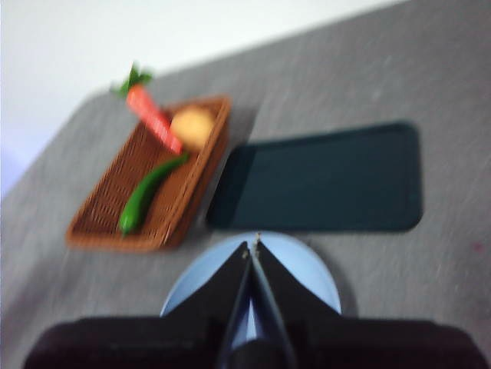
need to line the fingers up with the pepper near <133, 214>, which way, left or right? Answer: Left.
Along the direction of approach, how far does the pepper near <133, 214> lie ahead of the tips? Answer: About 32.7 cm.
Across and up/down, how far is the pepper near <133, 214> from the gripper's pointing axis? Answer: 16.6 cm to the left, 14.7 cm down.
